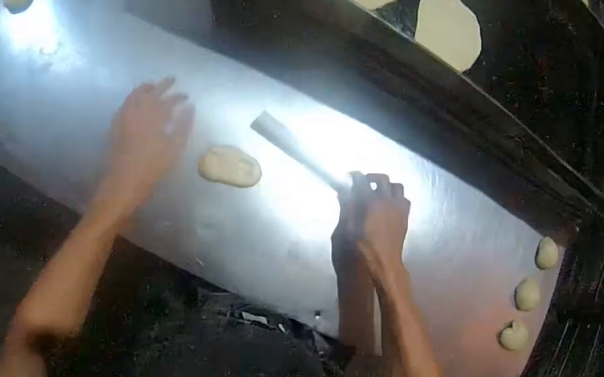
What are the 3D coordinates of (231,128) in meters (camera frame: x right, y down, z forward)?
(-0.101, -0.086, 0.579)

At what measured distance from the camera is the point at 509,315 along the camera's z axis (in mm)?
645

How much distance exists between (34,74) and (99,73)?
118 millimetres

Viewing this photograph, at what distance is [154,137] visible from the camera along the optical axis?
0.481 meters

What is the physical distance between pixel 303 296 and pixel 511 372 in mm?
446

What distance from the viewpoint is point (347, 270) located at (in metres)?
0.574

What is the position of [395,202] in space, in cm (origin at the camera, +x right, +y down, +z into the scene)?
(13.1, 2.0, 56.1)

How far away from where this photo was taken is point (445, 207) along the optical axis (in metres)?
0.651

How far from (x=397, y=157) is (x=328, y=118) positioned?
0.423 ft

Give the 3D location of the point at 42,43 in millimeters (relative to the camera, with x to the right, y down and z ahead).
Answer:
(-420, -242, 541)

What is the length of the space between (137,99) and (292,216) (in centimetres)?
27.1

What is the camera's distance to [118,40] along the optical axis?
1.868 ft

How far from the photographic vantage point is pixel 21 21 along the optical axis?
21.16 inches

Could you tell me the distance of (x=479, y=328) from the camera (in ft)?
2.066

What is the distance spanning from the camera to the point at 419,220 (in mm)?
640

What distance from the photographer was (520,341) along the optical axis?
0.640 meters
